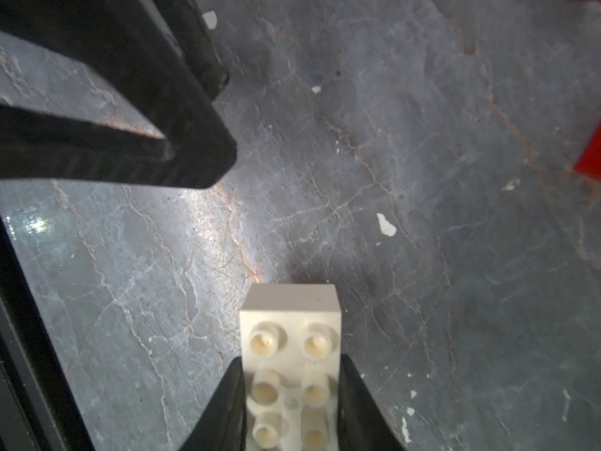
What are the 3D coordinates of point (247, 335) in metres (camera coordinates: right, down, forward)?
(-0.017, 0.032, 0.078)

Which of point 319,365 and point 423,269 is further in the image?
point 423,269

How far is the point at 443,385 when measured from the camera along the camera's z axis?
12.6 cm

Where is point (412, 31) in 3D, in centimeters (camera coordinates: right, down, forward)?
(4.6, -7.4, 10.6)

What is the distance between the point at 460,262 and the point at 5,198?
22.7 cm

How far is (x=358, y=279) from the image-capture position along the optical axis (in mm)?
121

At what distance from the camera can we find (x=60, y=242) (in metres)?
0.125

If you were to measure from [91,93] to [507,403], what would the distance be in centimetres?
24.1

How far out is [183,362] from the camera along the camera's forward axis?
0.429 feet

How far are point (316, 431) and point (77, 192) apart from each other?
14.5cm

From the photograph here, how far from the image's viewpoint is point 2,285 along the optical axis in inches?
5.13

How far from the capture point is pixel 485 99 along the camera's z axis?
10.8 centimetres

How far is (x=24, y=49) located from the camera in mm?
113

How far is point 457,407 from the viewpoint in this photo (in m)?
0.127

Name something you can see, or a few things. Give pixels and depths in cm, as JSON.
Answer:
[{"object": "white brick", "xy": [292, 312], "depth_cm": 7.7}]

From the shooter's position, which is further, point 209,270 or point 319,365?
point 209,270

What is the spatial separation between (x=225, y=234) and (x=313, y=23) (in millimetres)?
95

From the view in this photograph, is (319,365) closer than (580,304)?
Yes
